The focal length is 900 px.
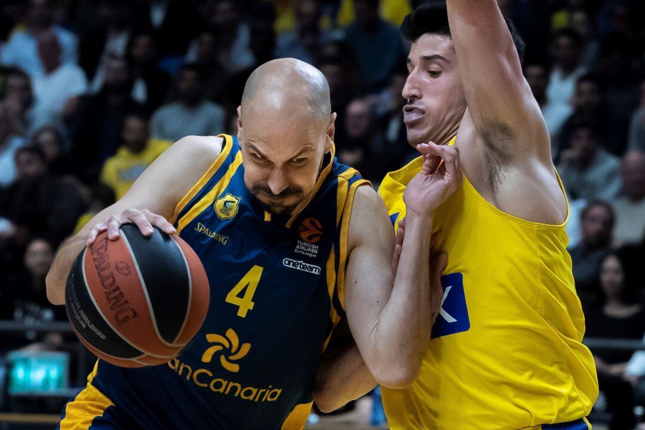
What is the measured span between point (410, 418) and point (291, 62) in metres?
1.36

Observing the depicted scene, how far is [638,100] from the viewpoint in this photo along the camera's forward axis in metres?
8.38

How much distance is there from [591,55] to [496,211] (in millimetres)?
6827

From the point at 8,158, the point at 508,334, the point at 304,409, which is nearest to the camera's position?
the point at 508,334

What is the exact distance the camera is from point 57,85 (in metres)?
11.0

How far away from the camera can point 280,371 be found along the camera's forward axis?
3359 millimetres

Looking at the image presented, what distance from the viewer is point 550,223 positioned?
2980mm

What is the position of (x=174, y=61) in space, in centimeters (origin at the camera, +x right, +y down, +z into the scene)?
(-181, -187, 1101)

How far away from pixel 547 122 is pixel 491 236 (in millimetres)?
5908

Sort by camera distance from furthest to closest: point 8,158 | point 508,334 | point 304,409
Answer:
point 8,158
point 304,409
point 508,334

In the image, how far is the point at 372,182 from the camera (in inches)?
313

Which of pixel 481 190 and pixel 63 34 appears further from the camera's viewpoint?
pixel 63 34

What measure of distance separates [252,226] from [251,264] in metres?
0.15

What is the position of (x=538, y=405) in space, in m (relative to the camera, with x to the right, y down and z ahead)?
(0.70, 0.62, 2.91)

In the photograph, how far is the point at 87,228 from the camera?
3170 mm

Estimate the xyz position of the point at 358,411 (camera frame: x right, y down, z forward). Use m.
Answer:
(0.25, 1.41, 6.48)

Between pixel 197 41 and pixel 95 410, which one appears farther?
pixel 197 41

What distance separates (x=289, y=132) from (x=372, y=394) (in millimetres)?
3666

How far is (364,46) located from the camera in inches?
394

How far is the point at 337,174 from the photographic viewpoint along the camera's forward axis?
11.6 feet

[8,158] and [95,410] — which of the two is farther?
[8,158]

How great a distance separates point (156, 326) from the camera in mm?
2812

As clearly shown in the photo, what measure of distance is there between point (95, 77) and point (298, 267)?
8.84 m
